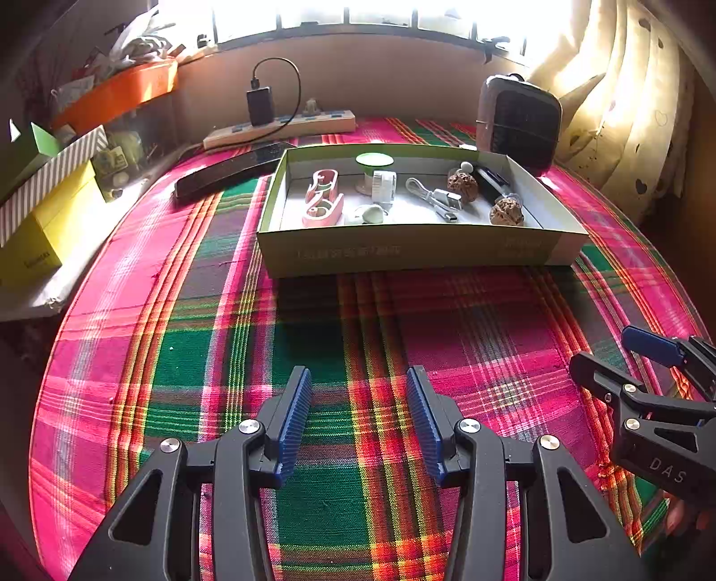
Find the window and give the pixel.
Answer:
(358, 17)

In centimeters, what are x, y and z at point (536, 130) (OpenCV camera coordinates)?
(22.6, -22.0, 24.3)

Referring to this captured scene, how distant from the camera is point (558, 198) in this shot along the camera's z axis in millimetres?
267

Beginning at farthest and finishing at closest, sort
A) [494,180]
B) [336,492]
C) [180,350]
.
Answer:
[494,180], [180,350], [336,492]

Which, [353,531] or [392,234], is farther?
[392,234]

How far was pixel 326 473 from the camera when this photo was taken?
0.10 meters

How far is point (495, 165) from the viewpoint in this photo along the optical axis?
10.00 inches

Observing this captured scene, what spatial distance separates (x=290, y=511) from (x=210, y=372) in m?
0.08

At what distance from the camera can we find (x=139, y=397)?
115 mm

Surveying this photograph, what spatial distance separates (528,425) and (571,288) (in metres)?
0.12

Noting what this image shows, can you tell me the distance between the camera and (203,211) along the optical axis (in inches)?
9.03

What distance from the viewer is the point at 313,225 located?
0.18 m

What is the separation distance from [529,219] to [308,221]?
0.21 meters

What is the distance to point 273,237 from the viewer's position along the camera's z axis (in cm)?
14.1

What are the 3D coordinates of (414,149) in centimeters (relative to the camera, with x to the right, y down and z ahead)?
(5.7, -15.5, 24.2)

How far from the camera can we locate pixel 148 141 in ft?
1.13

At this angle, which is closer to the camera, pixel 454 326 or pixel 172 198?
pixel 454 326

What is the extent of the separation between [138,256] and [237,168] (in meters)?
0.15
